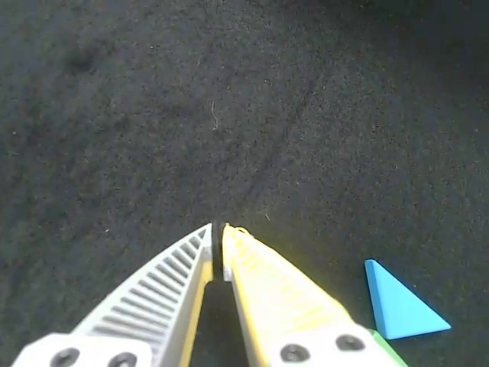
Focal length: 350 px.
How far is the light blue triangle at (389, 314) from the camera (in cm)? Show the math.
Actual span ≈ 2.3 cm
Opposite edges: (377, 329), (410, 290)
Span in the image = √((410 − 377)² + (329 − 290)²) = 51 px
Depth = focal length × actual span / span in the image = 350 × 2.3 / 51 = 15.8 cm
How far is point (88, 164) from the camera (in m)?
0.15
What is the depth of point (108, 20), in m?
0.17
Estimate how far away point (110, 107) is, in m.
0.16
